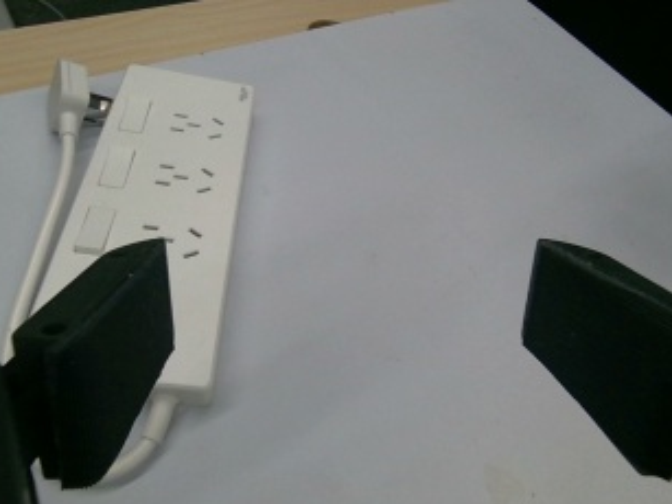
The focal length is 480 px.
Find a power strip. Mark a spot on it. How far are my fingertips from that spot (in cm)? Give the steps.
Where the fingertips would meet: pixel (360, 271), depth ≈ 11.2 cm
Power strip: pixel (165, 174), depth ≈ 27.2 cm
Ahead = object depth - fingertip depth = 27.2 - 11.2 = 16.0 cm
Right of the fingertips ≈ -9.7 cm
Down from the fingertips ≈ -5.3 cm
Straight-line distance = √(ahead² + right² + down²) = √(16.0² + (-9.7)² + (-5.3)²) = 19.4 cm
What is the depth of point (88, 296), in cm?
7.9
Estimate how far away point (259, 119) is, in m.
0.344
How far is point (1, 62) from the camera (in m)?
0.350
